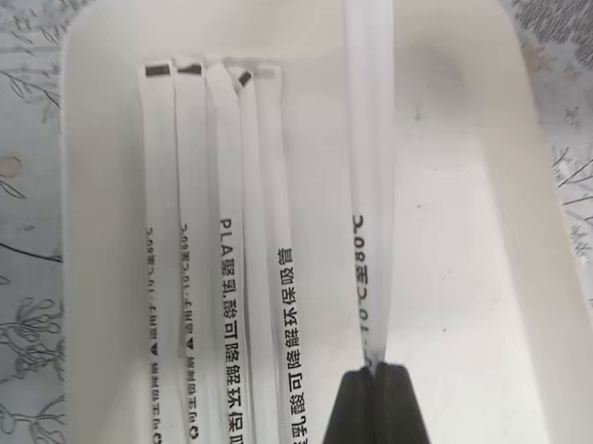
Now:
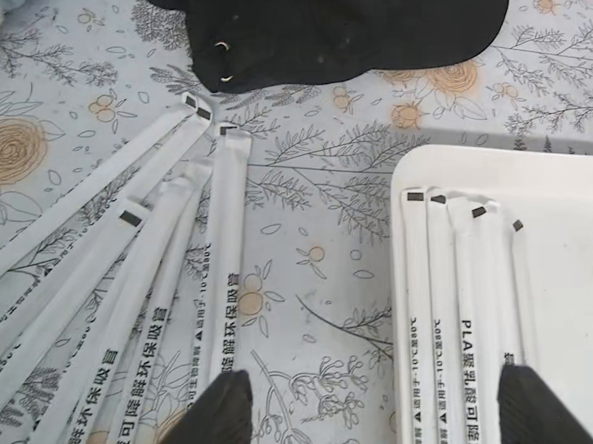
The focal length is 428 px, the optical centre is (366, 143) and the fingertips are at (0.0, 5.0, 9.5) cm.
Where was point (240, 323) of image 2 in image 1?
out of view
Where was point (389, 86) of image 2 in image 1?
out of view
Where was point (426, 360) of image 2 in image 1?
[168, 278]
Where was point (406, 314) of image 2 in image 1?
[141, 225]
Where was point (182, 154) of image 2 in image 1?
out of view
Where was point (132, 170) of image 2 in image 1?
out of view
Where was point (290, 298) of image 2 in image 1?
out of view
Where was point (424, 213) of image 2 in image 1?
[171, 91]
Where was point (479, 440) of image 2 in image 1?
[240, 361]
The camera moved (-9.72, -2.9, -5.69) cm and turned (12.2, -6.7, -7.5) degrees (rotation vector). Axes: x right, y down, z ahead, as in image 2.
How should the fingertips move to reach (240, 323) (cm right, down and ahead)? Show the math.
In image 1: out of view, so can't triangulate
Estimated depth ≈ 21.9 cm
Right of the camera ≈ -6.5 cm
Down from the camera ≈ 8.6 cm
From the fingertips = (right, down, depth) − fingertips = (-6.5, 8.6, 21.9) − (0.0, 5.0, 9.5) = (-6.5, 3.6, 12.4) cm
Would the fingertips close on that exact spot? no
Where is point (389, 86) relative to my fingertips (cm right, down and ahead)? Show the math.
In image 1: out of view, so can't triangulate
Estimated depth ≈ 29.7 cm
Right of the camera ≈ 1.6 cm
Down from the camera ≈ -3.7 cm
From the fingertips = (right, down, depth) − fingertips = (1.6, -3.7, 29.7) − (0.0, 5.0, 9.5) = (1.6, -8.7, 20.2) cm
Would the fingertips close on that exact spot? no
